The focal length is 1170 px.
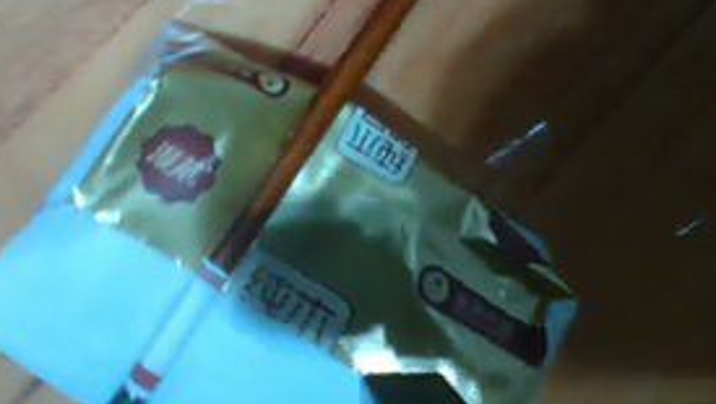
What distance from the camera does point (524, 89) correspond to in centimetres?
32.2

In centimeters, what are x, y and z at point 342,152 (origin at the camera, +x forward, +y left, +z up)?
(28.1, 0.4, 1.2)

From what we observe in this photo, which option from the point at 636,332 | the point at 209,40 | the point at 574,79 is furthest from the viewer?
the point at 636,332

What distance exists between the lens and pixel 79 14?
12.20 inches

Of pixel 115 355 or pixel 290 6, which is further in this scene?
pixel 290 6

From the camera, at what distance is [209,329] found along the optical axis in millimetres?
278

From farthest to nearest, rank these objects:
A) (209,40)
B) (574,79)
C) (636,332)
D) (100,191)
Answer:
1. (636,332)
2. (574,79)
3. (209,40)
4. (100,191)

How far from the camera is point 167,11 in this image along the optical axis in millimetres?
310

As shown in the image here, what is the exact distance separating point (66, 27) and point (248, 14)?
0.050 metres

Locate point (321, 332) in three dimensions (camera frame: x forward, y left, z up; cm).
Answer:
(27.9, 0.9, -3.0)

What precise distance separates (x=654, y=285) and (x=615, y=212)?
24 mm

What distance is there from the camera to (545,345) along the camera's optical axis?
28.9 cm

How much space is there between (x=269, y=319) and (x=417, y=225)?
4.2 cm

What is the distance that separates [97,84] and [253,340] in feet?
0.289

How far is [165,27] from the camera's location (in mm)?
309

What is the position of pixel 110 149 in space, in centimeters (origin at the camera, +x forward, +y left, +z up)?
(26.7, 5.7, 1.2)

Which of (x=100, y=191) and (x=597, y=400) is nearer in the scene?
(x=100, y=191)

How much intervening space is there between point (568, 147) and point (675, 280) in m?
0.049

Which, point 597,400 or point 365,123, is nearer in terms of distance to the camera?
point 365,123

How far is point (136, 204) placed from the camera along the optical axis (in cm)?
27.1

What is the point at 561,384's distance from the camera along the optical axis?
1.153 feet

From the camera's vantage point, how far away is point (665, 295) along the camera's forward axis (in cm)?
34.3

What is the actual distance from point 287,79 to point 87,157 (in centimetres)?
5.1
